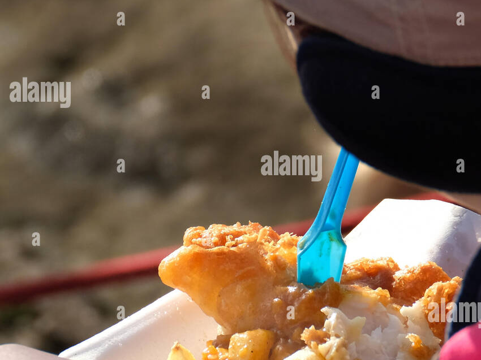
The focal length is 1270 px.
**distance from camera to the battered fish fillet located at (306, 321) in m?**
Around 0.590 meters.

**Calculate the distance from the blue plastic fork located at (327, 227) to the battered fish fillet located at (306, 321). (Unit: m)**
Around 0.047 meters.

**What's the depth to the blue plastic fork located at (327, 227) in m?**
Around 0.603 meters.

